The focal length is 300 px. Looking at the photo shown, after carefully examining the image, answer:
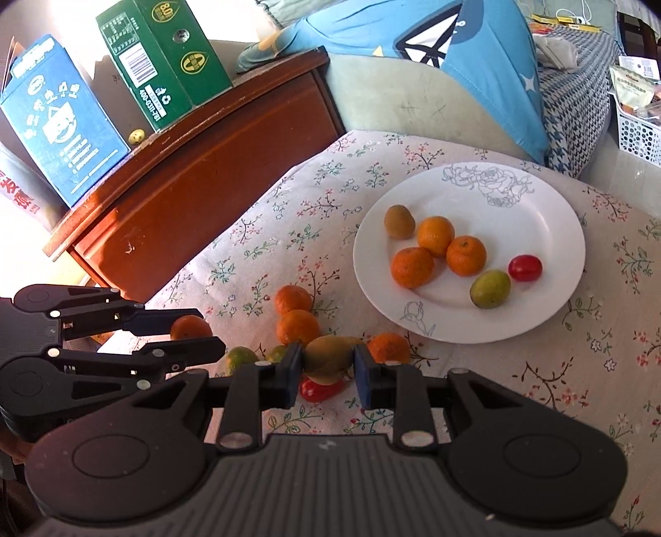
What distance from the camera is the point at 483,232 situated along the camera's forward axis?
241mm

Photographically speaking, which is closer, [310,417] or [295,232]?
[310,417]

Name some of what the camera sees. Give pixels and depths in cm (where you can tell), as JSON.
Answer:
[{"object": "brown-green kiwi", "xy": [329, 357], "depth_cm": 13.6}, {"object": "brown wooden cabinet", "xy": [198, 186], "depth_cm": 38.3}, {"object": "blue box", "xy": [62, 120]}, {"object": "white plate", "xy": [554, 223], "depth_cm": 20.4}, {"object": "green box", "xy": [165, 58], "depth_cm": 26.0}]

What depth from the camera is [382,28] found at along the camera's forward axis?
278 millimetres

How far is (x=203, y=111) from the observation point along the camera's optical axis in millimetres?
325

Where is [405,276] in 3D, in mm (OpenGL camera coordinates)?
(59, 0, -222)

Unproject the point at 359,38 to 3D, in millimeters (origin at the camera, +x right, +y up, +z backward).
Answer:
(44, 313, -311)

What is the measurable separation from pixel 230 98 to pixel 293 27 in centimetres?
20.5

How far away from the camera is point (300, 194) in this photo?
1.301ft

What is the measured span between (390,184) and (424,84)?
138 mm

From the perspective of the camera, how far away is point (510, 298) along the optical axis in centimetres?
18.9

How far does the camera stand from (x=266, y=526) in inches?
1.37

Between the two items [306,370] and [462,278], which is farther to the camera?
[462,278]

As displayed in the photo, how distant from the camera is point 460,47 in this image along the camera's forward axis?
22.8cm

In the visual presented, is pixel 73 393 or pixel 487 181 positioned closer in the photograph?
pixel 73 393

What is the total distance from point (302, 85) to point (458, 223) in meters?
0.321

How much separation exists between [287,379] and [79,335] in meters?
0.157

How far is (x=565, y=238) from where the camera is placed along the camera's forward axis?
189 mm
